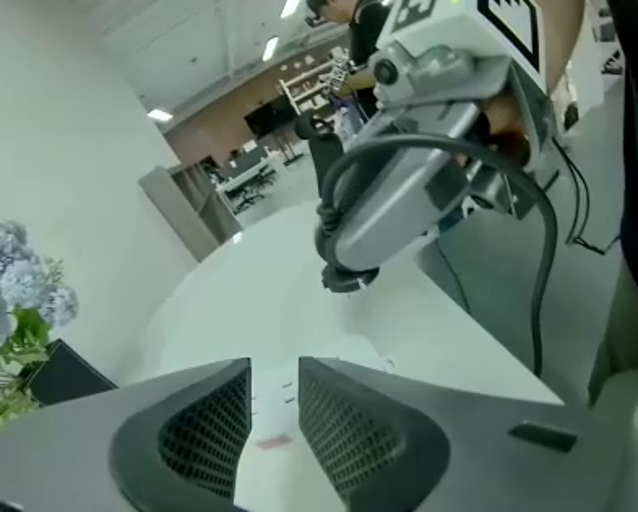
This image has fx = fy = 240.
- From this vantage point, how far off is pixel 190,452? In centimeters, please. Just the number.
= 6.6
- How far does pixel 492,348 lie from the point of view of this shot? In centimeters, please. Just the number.
= 17.0
- Does the gap between the lens and pixel 91,171 exceed 24 cm? Yes or no?
= Yes
- Distance of pixel 86,262 from the lens? In centimeters, please. Just the number.
= 43.3
- What's the difference between how far pixel 205,143 is and how far pixel 396,280 is from the camera? In centimeters, please. Just the number.
= 352.9
- Give me the range from the camera to pixel 323,226. In centimeters, please. Just the number.
= 13.8
